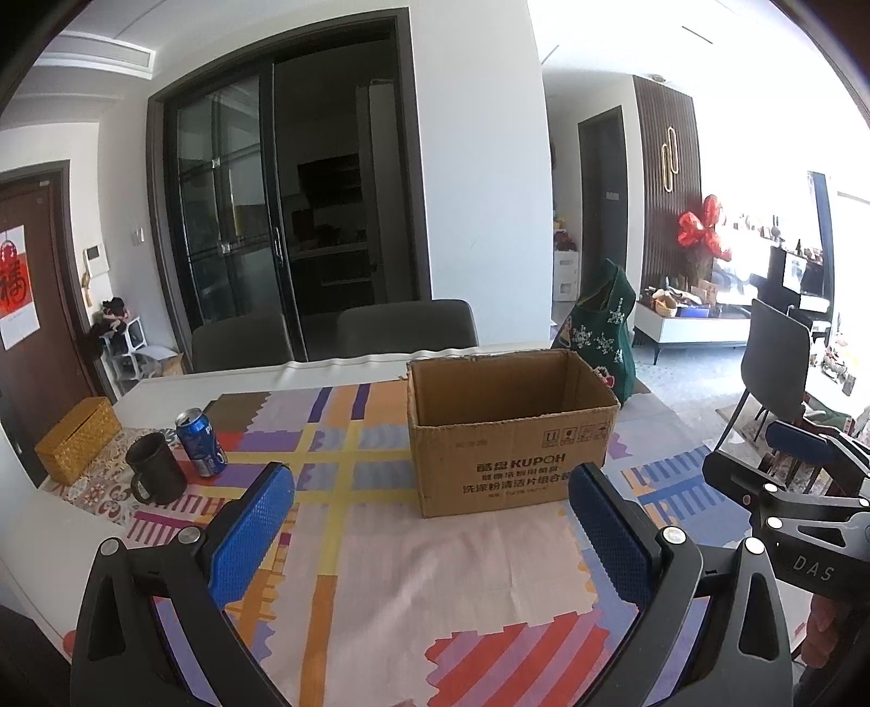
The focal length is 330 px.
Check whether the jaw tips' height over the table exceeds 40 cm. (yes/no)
no
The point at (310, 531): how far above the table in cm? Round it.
0 cm
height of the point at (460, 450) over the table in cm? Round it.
12 cm
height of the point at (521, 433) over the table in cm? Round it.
13 cm
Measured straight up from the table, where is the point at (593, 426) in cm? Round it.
13 cm
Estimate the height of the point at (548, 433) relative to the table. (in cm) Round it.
13 cm
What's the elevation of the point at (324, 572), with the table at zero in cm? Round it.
0 cm
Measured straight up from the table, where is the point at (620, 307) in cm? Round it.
18 cm
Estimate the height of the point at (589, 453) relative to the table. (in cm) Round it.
8 cm
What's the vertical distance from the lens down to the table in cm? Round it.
35 cm
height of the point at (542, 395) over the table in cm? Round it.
8 cm
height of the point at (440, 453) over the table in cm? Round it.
12 cm
